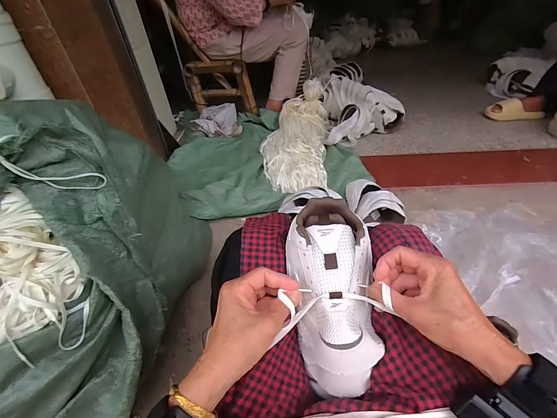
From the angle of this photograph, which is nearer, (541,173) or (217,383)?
(217,383)

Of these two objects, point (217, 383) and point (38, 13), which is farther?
point (38, 13)

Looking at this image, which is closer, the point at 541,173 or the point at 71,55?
the point at 71,55

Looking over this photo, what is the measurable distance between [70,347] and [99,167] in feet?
1.013

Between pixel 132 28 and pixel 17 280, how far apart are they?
1024 millimetres

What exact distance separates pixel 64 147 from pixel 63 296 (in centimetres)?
25.4

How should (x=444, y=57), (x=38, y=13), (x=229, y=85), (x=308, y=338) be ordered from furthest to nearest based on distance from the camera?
(x=444, y=57) → (x=229, y=85) → (x=38, y=13) → (x=308, y=338)

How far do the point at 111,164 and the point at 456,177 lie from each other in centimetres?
105.7

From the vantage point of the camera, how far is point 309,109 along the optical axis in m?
1.291

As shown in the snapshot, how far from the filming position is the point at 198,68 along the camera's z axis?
1.299 meters

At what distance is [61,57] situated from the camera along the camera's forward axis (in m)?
0.737

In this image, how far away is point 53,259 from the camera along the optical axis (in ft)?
1.553

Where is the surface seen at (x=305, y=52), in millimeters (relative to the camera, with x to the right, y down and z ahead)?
(121, -703, 1279)

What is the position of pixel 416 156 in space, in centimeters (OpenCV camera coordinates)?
(52.7, -20.0, 108.7)

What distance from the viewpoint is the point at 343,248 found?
0.363 m

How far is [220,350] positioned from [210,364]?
0.015 m

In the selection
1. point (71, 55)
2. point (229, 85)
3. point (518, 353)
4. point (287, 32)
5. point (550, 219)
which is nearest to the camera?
point (518, 353)

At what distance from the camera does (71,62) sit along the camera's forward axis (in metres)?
0.751

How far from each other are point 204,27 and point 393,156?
926 millimetres

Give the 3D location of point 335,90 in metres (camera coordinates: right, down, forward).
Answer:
(0.253, -0.527, 1.270)

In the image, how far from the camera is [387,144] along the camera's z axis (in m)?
1.197

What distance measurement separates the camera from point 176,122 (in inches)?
56.98

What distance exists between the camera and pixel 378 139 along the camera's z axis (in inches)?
48.53
